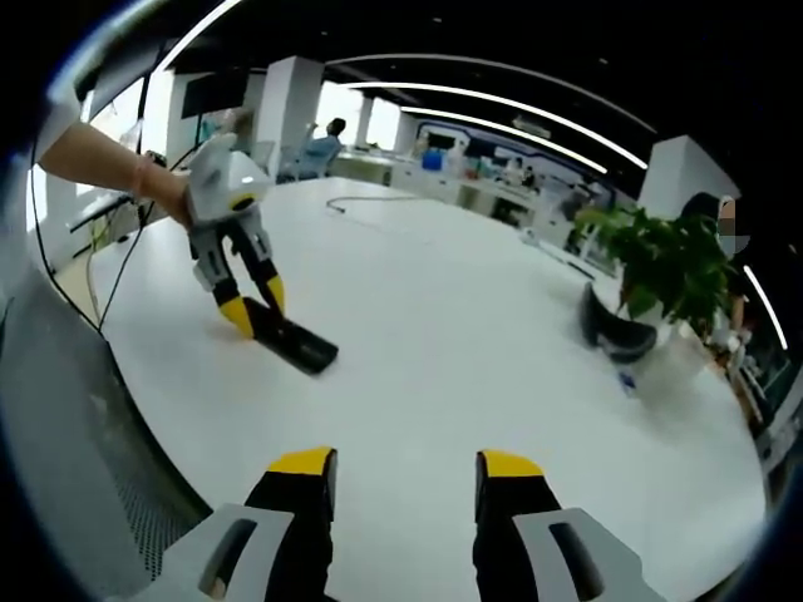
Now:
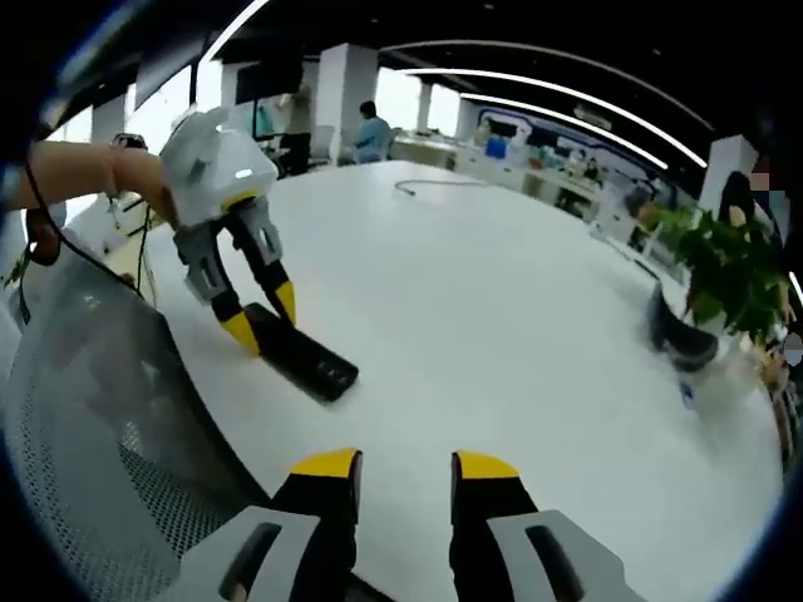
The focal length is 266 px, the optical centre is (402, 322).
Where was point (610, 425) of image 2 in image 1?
[550, 421]
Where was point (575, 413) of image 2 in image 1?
[511, 413]
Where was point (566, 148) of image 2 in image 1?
[503, 158]
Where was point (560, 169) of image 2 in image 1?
[496, 179]
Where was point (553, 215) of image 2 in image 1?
[487, 224]
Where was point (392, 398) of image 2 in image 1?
[325, 413]
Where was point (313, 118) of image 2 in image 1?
[254, 133]
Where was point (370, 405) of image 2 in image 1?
[305, 421]
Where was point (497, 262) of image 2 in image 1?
[426, 274]
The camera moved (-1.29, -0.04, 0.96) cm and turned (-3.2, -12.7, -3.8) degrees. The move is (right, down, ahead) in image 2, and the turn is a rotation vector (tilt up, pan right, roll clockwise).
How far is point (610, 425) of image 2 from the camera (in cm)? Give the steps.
Match in image 1: (550, 421)
Lens distortion: too large to triangulate
Depth ≈ 19.3 cm
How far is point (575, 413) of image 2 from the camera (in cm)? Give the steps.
Match in image 1: (511, 413)
Lens distortion: too large to triangulate
Depth ≈ 20.6 cm
